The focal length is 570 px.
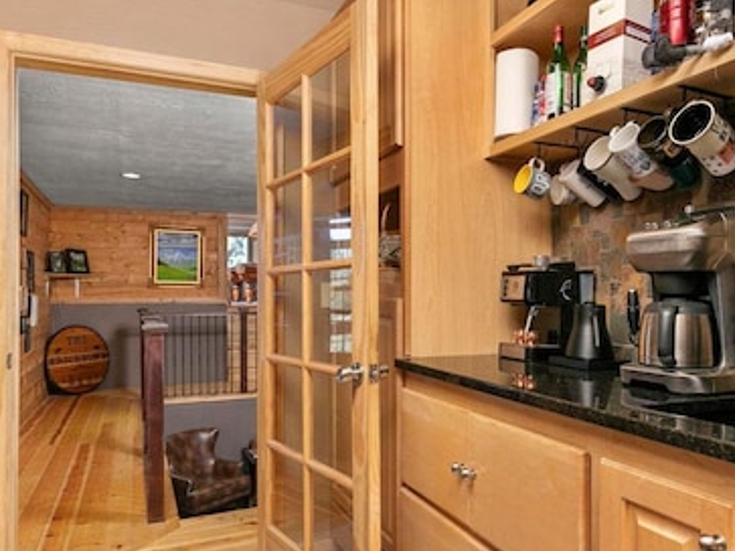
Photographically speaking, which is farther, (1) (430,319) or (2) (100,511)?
(2) (100,511)

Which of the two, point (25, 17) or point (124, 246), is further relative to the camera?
point (124, 246)

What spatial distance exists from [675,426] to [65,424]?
6.11 m

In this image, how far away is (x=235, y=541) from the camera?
2547 millimetres

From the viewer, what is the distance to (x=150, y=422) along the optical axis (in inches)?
147

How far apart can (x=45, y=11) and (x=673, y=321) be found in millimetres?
2307

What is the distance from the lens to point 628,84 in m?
1.39

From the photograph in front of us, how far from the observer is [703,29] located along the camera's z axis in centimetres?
118

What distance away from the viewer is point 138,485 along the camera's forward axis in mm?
3758

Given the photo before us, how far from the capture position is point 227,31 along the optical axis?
2394 mm

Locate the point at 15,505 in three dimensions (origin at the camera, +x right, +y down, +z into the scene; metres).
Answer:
(-1.24, 0.82, 2.06)

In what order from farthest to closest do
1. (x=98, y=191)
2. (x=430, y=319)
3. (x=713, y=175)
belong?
(x=98, y=191)
(x=430, y=319)
(x=713, y=175)

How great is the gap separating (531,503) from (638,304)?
731 millimetres

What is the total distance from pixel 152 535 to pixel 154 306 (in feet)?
19.3

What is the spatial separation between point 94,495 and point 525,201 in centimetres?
313

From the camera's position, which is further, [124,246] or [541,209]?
[124,246]

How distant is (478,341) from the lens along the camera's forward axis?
6.11 feet

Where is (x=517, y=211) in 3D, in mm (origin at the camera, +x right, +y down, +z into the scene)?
(525, -215, 1942)

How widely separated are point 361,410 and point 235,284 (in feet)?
21.4

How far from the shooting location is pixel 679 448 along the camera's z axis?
82 cm

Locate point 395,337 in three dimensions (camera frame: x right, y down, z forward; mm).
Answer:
(100, 207, 1843)

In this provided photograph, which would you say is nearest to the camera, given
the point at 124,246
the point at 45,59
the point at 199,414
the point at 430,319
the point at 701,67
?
the point at 701,67

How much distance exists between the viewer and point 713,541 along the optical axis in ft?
2.43
